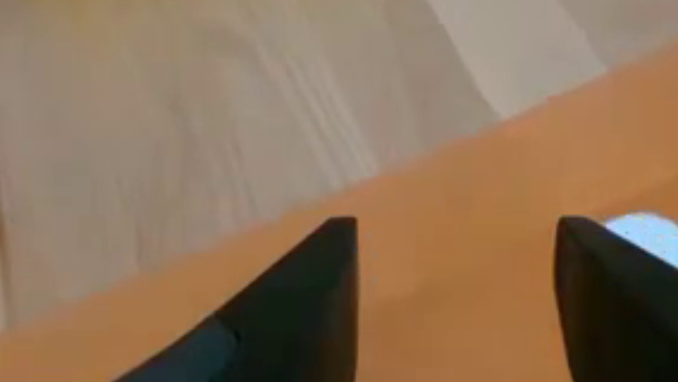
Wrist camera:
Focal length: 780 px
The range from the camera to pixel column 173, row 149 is 30 centimetres.
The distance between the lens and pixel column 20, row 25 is 35 centimetres.
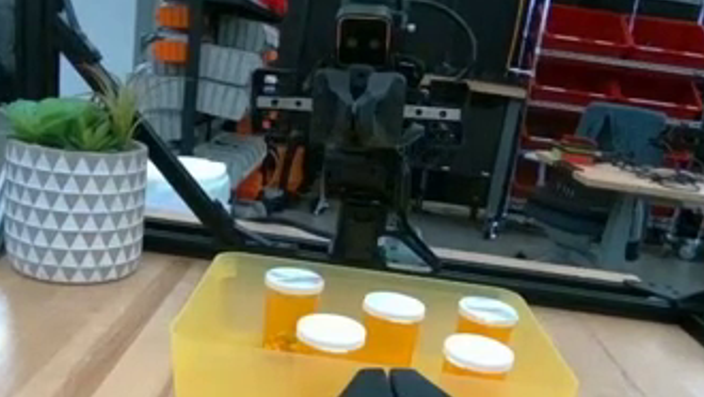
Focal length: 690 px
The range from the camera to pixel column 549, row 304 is 76 centimetres.
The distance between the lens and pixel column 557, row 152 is 302 centimetres.
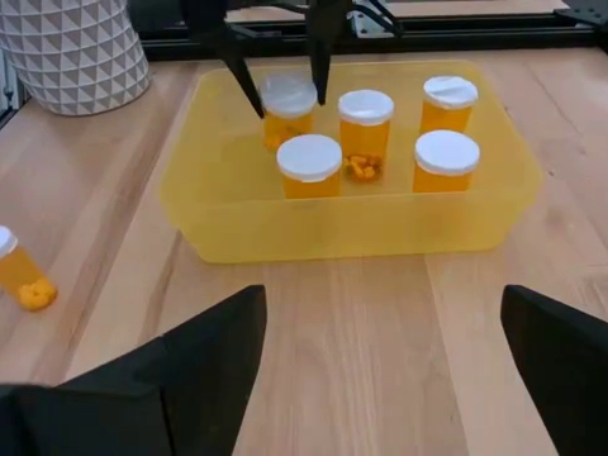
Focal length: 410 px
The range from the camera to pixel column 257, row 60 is 54 centimetres.
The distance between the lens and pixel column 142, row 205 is 36 centimetres.
